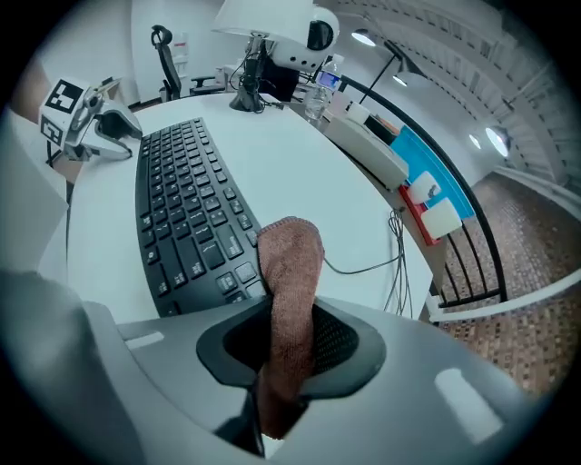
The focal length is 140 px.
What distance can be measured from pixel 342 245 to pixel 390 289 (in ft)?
0.361

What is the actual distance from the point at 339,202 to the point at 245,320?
21.0 cm

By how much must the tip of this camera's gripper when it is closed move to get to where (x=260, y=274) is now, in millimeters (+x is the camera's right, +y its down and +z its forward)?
(-21, -13, 12)

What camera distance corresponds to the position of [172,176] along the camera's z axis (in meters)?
0.132

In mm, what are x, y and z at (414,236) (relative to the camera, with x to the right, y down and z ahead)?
(300, 16, 270)

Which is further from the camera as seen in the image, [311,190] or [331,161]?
[331,161]

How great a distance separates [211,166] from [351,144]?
13.16 inches

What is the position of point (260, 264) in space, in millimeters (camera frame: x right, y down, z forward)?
(-29, 32, 122)

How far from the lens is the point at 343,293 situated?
15.3 cm

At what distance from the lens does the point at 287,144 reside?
25.6 centimetres

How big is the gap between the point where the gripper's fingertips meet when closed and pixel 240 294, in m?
0.037

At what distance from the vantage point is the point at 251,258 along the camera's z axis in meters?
0.123

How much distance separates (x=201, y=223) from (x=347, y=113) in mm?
674

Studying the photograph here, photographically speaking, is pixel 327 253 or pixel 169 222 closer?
pixel 169 222

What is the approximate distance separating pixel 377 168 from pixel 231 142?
0.344 meters

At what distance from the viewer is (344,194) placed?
0.234 m

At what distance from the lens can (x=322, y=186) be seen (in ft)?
0.741

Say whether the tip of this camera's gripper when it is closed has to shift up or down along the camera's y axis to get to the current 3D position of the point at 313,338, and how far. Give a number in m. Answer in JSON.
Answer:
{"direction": "down", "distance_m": 0.020}

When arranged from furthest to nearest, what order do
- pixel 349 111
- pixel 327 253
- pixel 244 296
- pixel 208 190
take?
pixel 349 111
pixel 327 253
pixel 208 190
pixel 244 296

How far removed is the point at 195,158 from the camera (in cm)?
15.0

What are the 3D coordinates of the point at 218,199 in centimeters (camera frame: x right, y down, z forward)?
(-8.1, -3.4, 13.9)

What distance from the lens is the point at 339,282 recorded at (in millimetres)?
158

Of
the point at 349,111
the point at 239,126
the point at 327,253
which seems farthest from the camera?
the point at 349,111

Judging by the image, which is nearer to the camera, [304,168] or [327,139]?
[304,168]

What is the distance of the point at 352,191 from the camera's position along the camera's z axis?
24.8 cm

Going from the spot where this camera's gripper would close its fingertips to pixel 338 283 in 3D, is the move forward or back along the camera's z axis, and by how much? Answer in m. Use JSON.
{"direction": "forward", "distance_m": 0.051}

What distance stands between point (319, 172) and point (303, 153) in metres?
0.055
